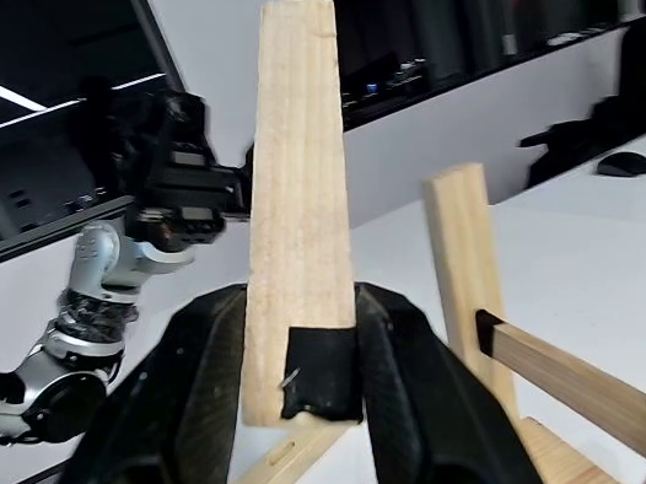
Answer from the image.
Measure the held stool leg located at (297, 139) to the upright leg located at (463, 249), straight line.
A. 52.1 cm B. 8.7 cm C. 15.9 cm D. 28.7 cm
C. 15.9 cm
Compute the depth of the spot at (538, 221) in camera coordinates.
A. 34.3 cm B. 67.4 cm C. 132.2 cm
B. 67.4 cm
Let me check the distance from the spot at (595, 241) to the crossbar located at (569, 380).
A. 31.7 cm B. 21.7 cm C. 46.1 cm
C. 46.1 cm
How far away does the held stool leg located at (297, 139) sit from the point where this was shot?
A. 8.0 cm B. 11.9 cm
B. 11.9 cm
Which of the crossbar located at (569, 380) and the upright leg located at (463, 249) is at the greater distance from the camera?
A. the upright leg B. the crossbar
A. the upright leg
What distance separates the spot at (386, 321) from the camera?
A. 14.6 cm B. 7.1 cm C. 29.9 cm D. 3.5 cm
B. 7.1 cm
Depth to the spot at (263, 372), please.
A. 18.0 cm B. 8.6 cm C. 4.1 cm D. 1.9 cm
B. 8.6 cm
